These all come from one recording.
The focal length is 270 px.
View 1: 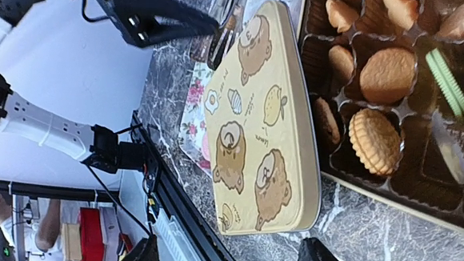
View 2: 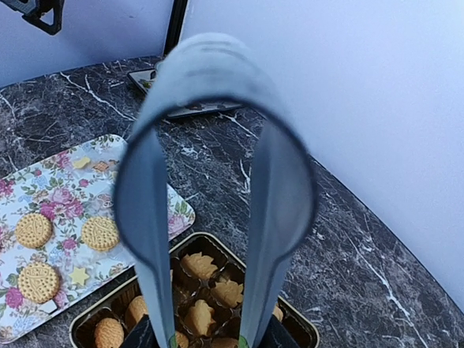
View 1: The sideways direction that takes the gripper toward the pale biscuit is right.
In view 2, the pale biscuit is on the left.
